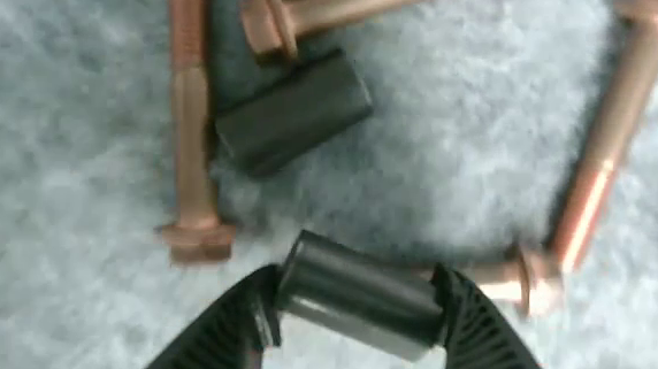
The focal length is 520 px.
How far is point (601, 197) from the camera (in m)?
0.13
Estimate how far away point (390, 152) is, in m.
0.13
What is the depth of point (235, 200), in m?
0.13
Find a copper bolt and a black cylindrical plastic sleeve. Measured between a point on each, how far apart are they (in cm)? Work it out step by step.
Copper bolt: pixel (275, 21), depth ≈ 11.1 cm
Black cylindrical plastic sleeve: pixel (266, 131), depth ≈ 11.5 cm
Offset across the image ≈ 2.3 cm
Depth offset = 11.5 − 11.1 = 0.4 cm
Straight-line distance = √(offset across the image² + depth offset²) = √(2.3² + 0.4²) = 2.3 cm
